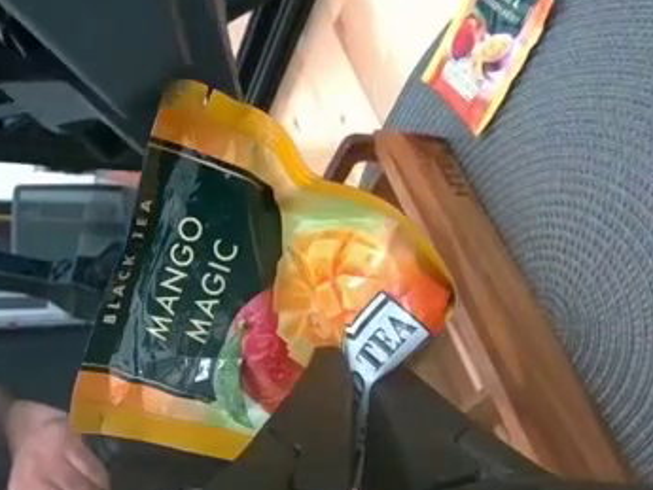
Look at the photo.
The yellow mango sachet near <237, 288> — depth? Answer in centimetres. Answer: About 11.0 centimetres.
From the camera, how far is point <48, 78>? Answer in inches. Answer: About 5.4 inches.
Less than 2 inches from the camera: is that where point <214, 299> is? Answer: No.
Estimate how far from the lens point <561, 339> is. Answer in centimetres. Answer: About 29.7 centimetres.
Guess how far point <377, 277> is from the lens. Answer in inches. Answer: About 4.2 inches.
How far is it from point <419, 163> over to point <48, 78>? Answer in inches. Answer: About 9.6 inches.
